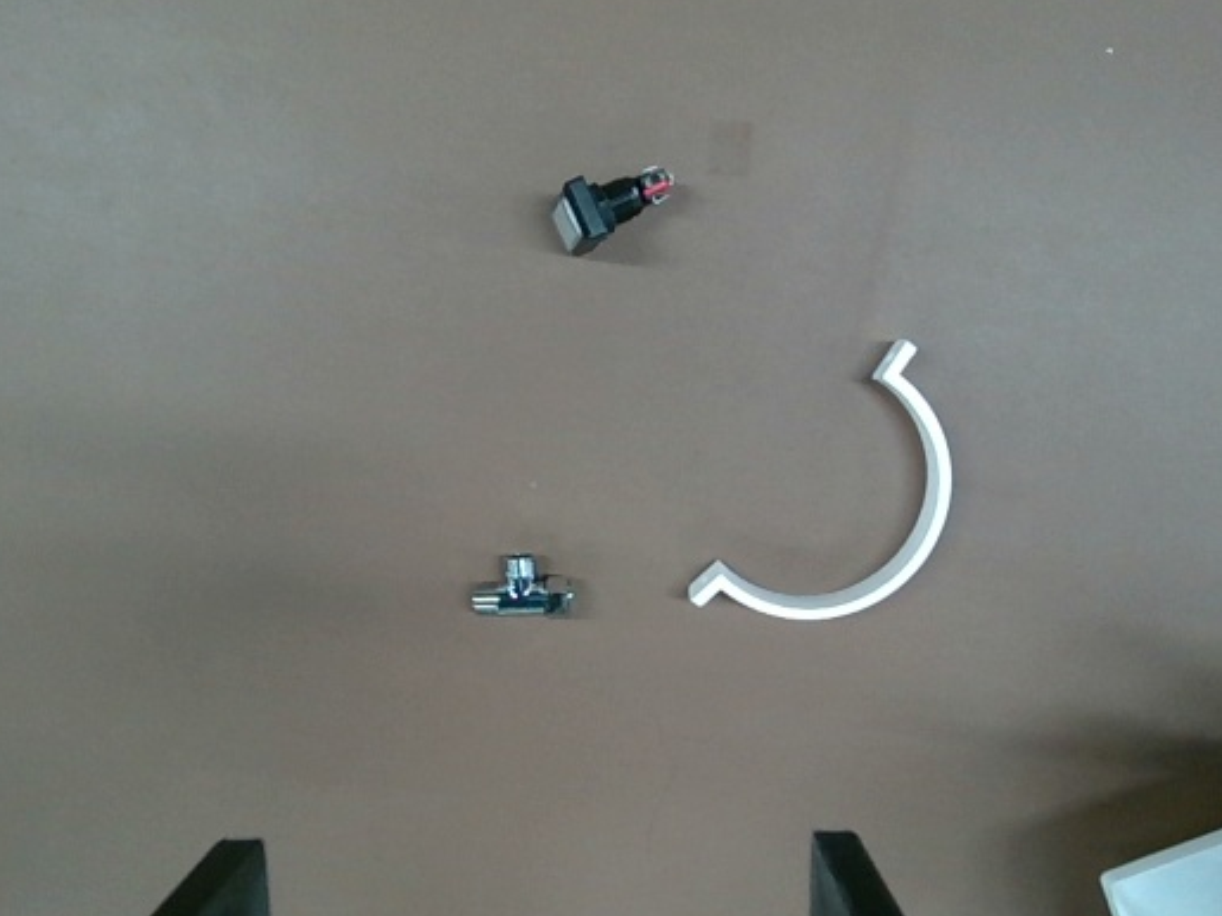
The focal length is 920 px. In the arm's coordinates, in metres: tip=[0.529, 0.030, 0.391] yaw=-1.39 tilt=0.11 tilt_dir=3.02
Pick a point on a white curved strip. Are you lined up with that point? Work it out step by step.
White curved strip: pixel (720, 580)
Where the gripper would land: (607, 486)
Gap right in the picture ≈ 0.066 m
Gap up in the picture ≈ -0.054 m
Picture right, in the arm's axes = (cos(yaw), sin(yaw)) = (cos(-1.39), sin(-1.39)) = (0.180, -0.984)
Picture up, in the arm's axes = (-sin(yaw), cos(yaw)) = (0.984, 0.180)
Move = gap right × picture right + gap up × picture up = 0.066 × (0.180, -0.984) + (-0.054) × (0.984, 0.180) = (-0.041, -0.075) m
Target = tip + move = (0.529, 0.030) + (-0.041, -0.075) = (0.488, -0.045) m
Distance to move = √((-0.041)² + (-0.075)²) = 0.085 m
Lined up (within 0.02 m)? 0.085 ≥ 0.02, so no
